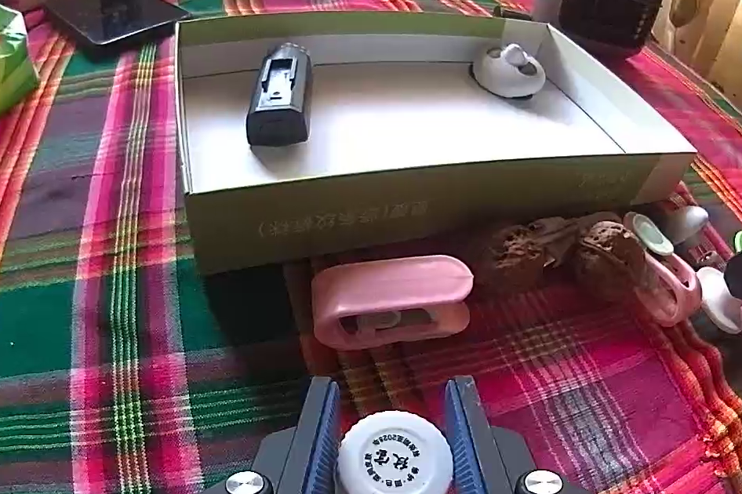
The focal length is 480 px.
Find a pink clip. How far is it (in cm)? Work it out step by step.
Position in the image: (392, 300)
Edges: (312, 312), (470, 293)
Size in the image = √((470 - 312)² + (312 - 293)²) = 159 px
Actual size ≈ 4.6 cm
Distance from the camera = focal length · actual size / size in the image = 480 · 4.6 / 159 = 13.9 cm
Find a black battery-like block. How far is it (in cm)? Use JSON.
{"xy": [278, 96], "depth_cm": 19.7}
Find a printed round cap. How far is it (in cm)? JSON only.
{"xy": [392, 461], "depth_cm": 10.1}
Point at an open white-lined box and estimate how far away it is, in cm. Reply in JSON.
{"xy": [431, 210], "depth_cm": 17.1}
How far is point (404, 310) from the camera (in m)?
0.149
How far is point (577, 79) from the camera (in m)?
0.282
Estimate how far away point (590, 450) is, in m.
0.138
